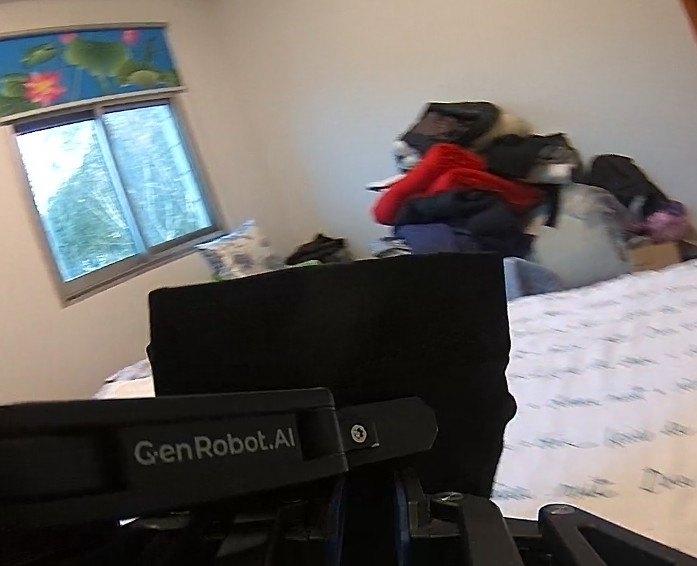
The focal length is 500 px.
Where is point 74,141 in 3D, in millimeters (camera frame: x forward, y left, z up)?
(2344, 1442, 790)

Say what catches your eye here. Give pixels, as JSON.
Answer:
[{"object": "pants", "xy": [333, 334]}, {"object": "window", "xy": [123, 199]}]

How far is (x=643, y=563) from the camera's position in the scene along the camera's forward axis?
0.061 metres

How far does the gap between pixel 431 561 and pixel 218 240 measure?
268.0cm

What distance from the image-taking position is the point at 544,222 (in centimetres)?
203.8

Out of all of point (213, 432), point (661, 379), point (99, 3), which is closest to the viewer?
point (213, 432)

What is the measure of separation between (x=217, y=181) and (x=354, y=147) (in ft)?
2.721

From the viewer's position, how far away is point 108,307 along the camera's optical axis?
2.275 metres

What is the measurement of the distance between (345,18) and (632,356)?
272.0cm

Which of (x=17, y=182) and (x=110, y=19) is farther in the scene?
(x=110, y=19)

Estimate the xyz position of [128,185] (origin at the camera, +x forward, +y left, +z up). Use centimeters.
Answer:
(254.0, 118.6, 55.3)

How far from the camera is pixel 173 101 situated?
9.286ft

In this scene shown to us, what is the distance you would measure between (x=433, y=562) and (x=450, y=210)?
198.0cm

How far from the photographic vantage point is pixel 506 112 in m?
2.366

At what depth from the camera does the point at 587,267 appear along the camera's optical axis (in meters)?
1.881

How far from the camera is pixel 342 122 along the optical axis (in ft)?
9.395

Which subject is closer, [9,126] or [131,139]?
[9,126]

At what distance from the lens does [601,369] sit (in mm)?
475
